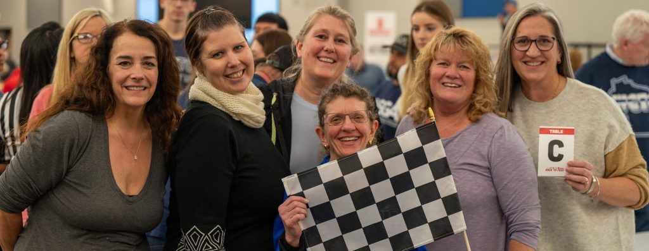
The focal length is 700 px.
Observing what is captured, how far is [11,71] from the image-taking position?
12.3 meters

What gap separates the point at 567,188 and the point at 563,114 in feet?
1.05

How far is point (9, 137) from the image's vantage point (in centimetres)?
346

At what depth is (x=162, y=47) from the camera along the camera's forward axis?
104 inches

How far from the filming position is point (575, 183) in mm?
2754

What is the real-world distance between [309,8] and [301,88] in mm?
11065

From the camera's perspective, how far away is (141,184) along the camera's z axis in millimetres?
2582

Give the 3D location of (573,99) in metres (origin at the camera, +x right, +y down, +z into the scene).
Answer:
(1.08, -0.11, 3.02)

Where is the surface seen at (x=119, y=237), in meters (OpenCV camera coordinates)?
(-0.74, 0.41, 2.52)

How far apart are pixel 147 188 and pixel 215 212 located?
320 millimetres

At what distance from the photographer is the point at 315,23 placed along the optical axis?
10.7ft

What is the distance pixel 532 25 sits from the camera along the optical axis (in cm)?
304

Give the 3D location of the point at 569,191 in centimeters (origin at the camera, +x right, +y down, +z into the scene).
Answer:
(105, 28, 298)

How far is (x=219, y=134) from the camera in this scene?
8.02 ft

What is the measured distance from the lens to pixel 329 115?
2.73 meters

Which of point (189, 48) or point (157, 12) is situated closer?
point (189, 48)

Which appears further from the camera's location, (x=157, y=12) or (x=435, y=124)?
(x=157, y=12)

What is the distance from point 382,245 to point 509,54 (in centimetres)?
112

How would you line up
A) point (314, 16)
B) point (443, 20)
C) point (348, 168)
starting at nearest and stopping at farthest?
point (348, 168), point (314, 16), point (443, 20)

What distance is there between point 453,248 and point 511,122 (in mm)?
698

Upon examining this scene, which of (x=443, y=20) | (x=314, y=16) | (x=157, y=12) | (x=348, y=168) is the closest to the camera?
(x=348, y=168)

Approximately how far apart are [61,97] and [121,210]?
19.2 inches

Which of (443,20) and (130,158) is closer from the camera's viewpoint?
(130,158)
